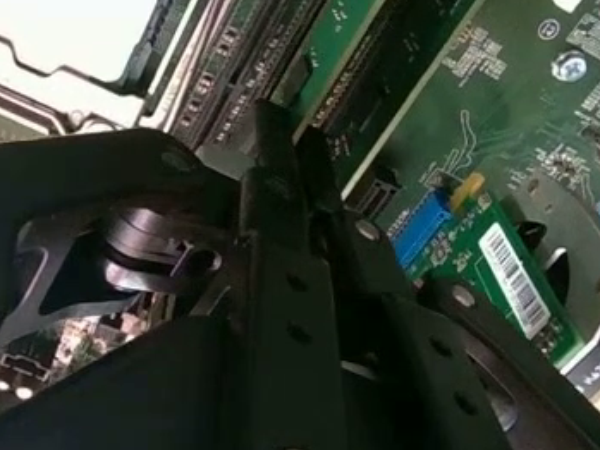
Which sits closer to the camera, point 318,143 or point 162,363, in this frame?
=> point 162,363
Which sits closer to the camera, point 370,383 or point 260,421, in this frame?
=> point 260,421
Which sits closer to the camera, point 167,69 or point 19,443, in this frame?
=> point 19,443
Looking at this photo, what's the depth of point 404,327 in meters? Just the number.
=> 0.100
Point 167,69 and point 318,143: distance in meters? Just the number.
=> 0.044
